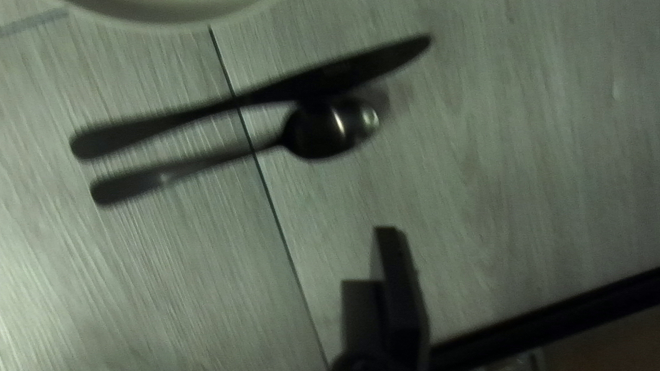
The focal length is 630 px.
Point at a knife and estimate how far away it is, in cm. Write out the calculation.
Position in the image: (346, 73)
Edges: (72, 151), (421, 53)
Span in the image = √((421 − 72)² + (151 − 53)²) = 362 px
Actual span ≈ 23.4 cm
Distance from the camera = focal length × actual span / span in the image = 630 × 23.4 / 362 = 40.7 cm
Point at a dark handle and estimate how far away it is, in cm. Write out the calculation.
Position in the image: (107, 139)
Edges: (71, 148), (234, 107)
Span in the image = √((234 − 71)² + (148 − 107)²) = 168 px
Actual span ≈ 10.8 cm
Distance from the camera = focal length × actual span / span in the image = 630 × 10.8 / 168 = 40.5 cm
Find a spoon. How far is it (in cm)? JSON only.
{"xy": [326, 128], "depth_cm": 40.1}
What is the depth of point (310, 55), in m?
0.402
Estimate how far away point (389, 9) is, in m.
0.399
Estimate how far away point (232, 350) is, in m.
0.471
